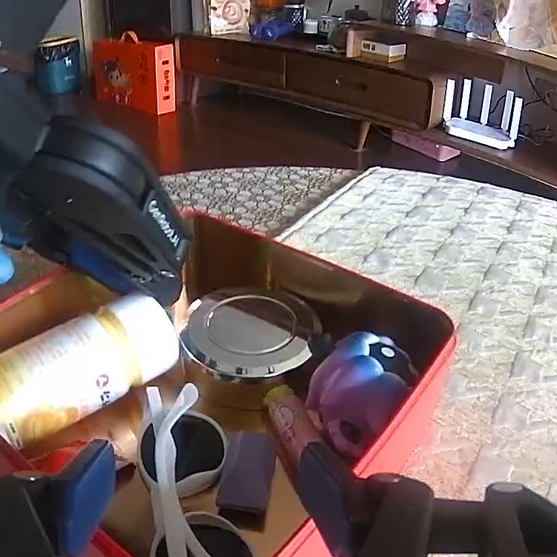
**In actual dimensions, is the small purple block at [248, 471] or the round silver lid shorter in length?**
the small purple block

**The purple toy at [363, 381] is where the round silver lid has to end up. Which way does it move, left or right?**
right

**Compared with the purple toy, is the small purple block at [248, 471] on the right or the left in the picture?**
left

